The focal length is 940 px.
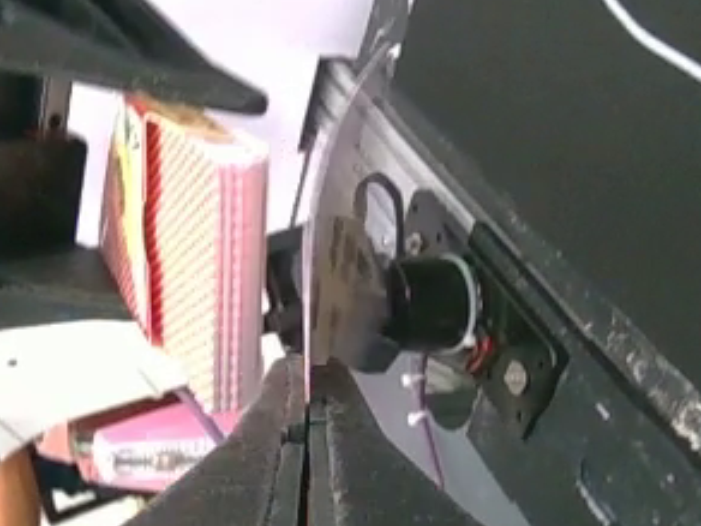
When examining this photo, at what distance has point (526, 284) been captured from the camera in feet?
1.923

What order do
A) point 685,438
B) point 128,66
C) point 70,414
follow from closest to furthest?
point 128,66
point 685,438
point 70,414

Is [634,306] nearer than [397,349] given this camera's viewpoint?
Yes

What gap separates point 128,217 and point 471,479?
42.4 cm

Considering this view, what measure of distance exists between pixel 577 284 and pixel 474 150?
0.134 meters

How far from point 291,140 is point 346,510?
825 mm

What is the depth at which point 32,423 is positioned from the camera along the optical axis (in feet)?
1.800

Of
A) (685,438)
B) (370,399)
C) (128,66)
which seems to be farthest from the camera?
(370,399)

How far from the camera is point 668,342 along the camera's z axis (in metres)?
0.472

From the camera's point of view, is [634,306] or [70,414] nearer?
[634,306]

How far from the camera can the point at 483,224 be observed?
2.060 ft

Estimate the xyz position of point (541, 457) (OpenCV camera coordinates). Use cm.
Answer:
(11.4, 11.7, 57.1)

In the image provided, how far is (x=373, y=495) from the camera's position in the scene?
8.9 cm

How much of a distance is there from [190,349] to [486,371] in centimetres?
39.6

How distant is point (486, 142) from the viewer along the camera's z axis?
619 mm

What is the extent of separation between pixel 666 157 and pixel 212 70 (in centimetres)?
28.4

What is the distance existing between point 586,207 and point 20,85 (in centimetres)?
32.9

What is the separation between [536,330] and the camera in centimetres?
56.8

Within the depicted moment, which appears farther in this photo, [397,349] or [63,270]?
[397,349]

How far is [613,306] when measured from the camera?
0.513 meters

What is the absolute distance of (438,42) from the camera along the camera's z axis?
671 mm

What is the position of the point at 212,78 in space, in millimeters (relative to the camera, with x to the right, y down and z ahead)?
(-39, -52, 266)

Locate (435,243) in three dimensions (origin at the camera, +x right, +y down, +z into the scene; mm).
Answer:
(60, -14, 672)
